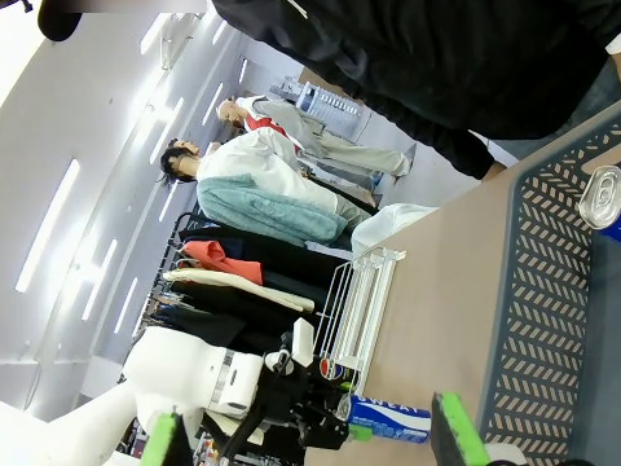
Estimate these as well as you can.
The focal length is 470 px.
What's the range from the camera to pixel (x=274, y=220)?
233.7 cm or so.
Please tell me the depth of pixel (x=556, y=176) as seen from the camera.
Approximately 44.1 cm.
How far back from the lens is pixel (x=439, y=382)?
67.4 cm, roughly.
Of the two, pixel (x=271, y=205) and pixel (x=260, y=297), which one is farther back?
Farther: pixel (x=271, y=205)
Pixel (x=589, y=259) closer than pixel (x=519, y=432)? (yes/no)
no
